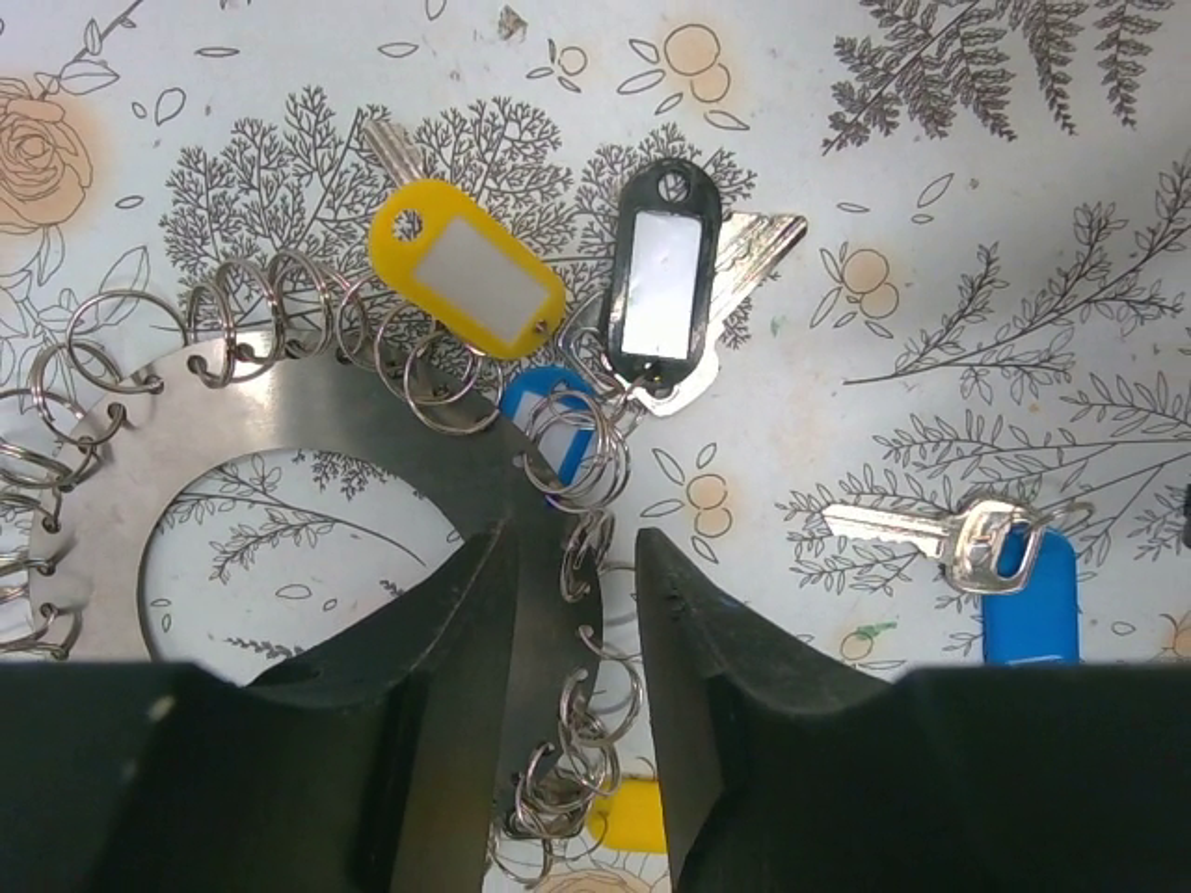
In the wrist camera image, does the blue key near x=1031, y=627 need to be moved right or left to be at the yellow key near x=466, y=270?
left
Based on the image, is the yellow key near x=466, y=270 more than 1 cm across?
yes
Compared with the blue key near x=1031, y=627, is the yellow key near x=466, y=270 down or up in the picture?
up
